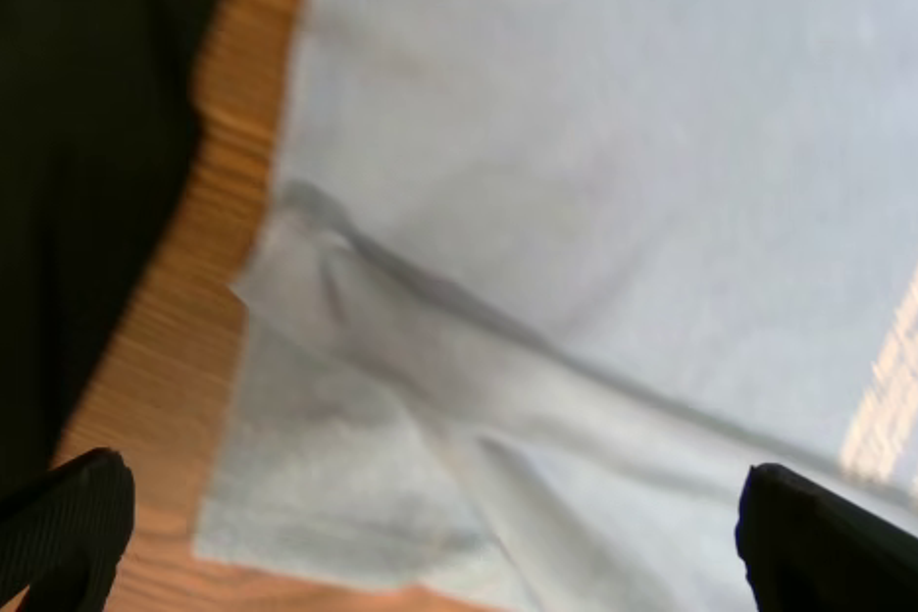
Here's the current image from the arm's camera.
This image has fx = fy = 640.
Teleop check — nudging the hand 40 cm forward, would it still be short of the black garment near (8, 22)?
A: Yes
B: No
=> B: No
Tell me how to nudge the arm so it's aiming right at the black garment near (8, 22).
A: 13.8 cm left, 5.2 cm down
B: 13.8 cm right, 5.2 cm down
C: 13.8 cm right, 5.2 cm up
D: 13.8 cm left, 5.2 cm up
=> D: 13.8 cm left, 5.2 cm up
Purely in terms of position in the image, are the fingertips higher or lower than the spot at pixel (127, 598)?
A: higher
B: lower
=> A: higher
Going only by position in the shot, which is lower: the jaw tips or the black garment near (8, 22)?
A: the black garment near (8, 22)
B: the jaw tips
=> B: the jaw tips
